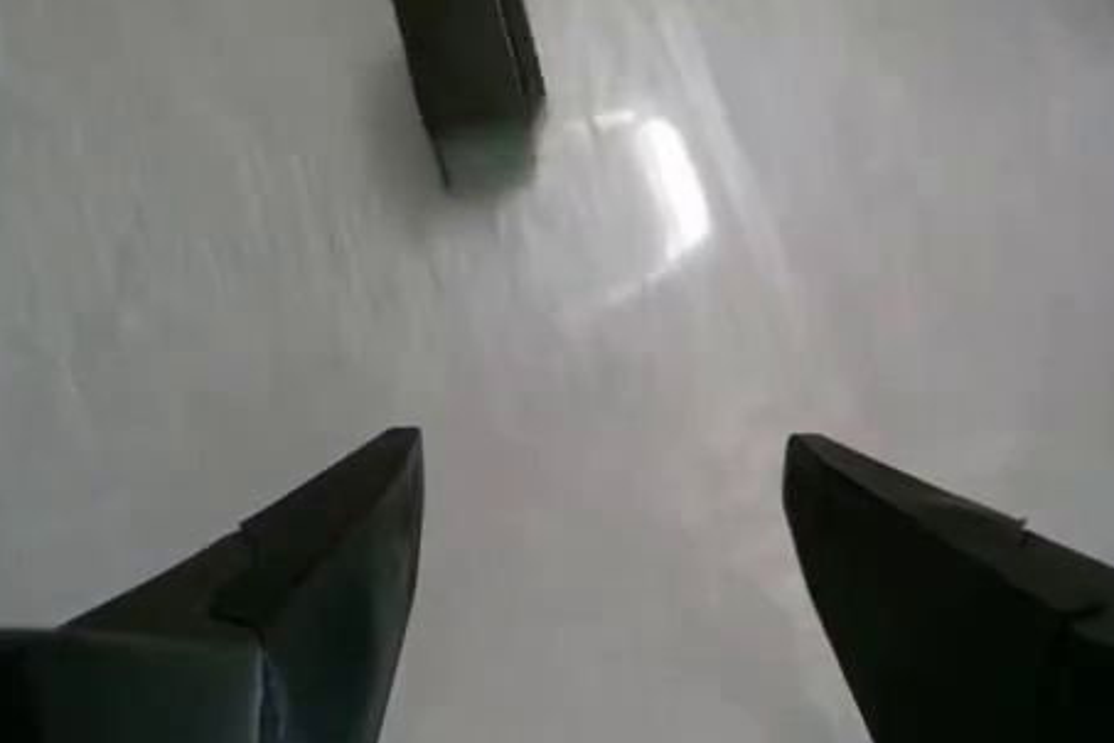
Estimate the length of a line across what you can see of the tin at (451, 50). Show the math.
True size ≈ 3.5 cm
Edge pixels: (405, 62), (529, 31)
Apparent size = √((529 − 405)² + (62 − 31)²) = 128 px
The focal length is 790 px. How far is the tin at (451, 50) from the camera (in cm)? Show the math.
Depth = focal length × true size ÷ apparent size = 790 × 3.5 ÷ 128 = 21.6 cm
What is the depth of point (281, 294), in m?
0.278
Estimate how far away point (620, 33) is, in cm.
28.3
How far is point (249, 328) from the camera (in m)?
0.278
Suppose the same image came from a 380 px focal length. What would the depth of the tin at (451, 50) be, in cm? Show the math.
Depth = focal length × true size ÷ apparent size = 380 × 3.5 ÷ 128 = 10.4 cm
